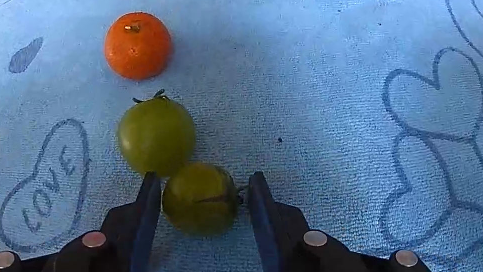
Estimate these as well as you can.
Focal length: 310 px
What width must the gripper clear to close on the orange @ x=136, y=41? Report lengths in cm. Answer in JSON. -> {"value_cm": 4}
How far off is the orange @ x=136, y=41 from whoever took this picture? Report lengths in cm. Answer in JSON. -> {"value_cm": 16}
